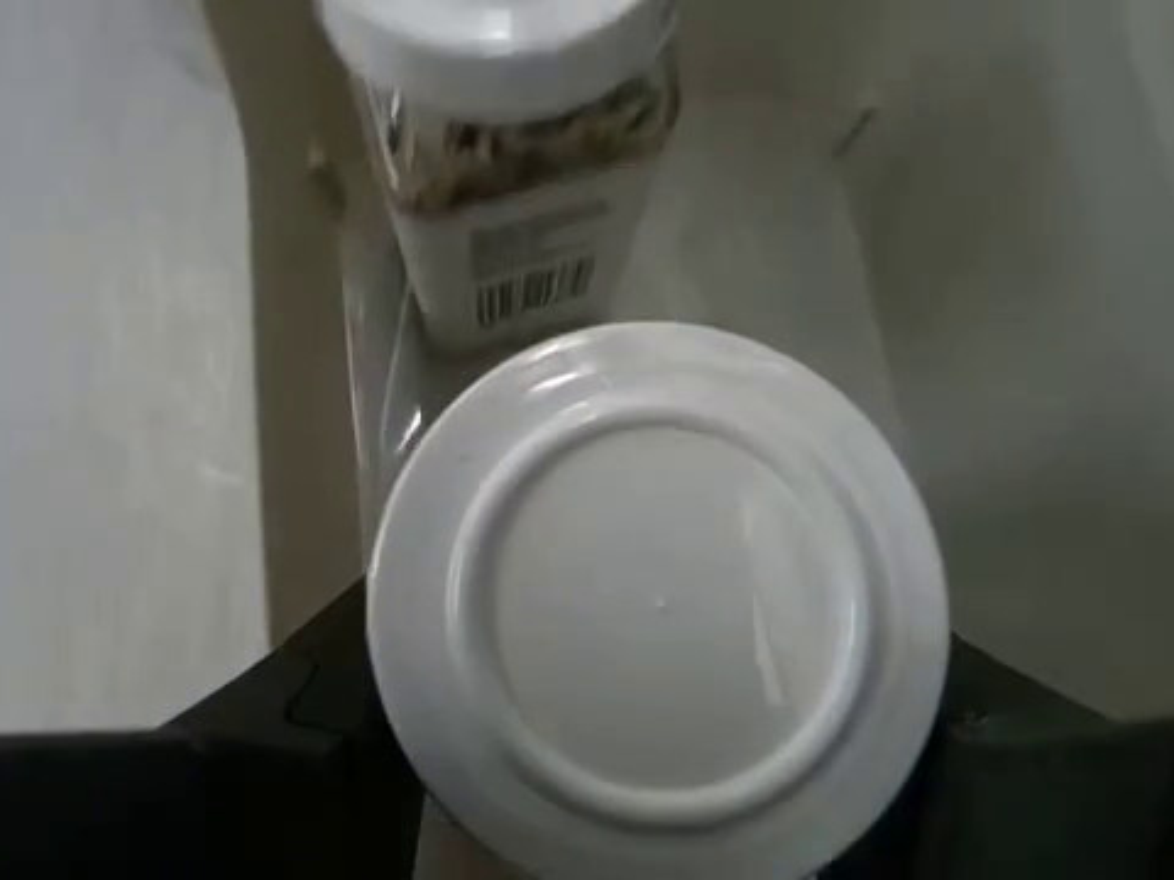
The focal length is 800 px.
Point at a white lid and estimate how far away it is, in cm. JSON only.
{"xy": [656, 624], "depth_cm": 6.0}
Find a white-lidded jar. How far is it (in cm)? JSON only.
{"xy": [514, 89], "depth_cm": 8.4}
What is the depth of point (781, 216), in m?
0.196
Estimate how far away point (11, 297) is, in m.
0.194
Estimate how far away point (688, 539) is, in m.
0.062
